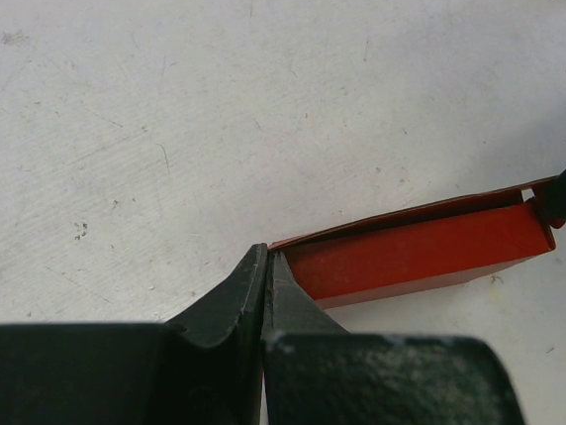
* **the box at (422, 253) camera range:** 17.1 centimetres
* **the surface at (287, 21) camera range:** 30.4 centimetres
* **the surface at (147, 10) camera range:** 30.3 centimetres
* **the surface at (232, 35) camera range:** 29.7 centimetres
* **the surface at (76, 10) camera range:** 30.0 centimetres
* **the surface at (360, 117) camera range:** 27.7 centimetres
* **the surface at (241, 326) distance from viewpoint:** 7.6 centimetres
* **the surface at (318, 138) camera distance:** 26.9 centimetres
